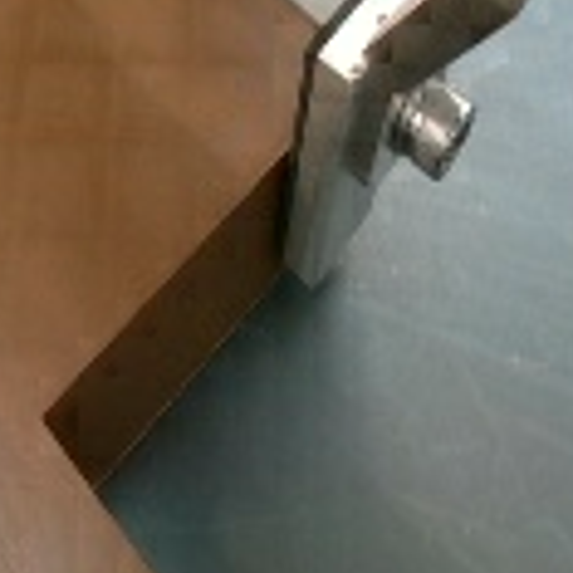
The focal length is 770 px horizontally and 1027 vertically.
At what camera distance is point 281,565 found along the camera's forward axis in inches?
4.93

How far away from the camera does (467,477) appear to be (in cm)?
13.7

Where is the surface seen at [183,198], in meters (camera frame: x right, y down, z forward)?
(-0.017, -0.011, 0.124)

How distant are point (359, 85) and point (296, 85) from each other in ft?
0.089

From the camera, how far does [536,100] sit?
0.176 m

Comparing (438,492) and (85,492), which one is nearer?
(85,492)

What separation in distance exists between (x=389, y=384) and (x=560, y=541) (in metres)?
0.032

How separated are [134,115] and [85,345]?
0.117 ft

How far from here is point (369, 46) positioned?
0.372 feet

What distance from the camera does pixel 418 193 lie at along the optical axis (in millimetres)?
161

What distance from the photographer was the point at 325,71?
11.3cm

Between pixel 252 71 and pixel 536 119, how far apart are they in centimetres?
6.8

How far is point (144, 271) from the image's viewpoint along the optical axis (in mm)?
117

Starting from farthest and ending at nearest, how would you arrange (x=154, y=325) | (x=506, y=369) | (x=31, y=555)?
(x=506, y=369) > (x=154, y=325) > (x=31, y=555)

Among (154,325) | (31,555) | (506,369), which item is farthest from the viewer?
(506,369)

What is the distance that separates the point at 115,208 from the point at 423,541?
65mm

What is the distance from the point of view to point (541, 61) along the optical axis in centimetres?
18.2

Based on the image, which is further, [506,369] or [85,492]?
[506,369]

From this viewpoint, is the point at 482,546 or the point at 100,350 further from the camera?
the point at 482,546

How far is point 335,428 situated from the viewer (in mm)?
137

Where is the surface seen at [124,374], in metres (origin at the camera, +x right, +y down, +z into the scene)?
(-0.026, 0.010, 0.119)

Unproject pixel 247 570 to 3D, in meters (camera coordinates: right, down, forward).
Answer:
(-0.007, 0.034, 0.124)

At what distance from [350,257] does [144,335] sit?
0.049 metres
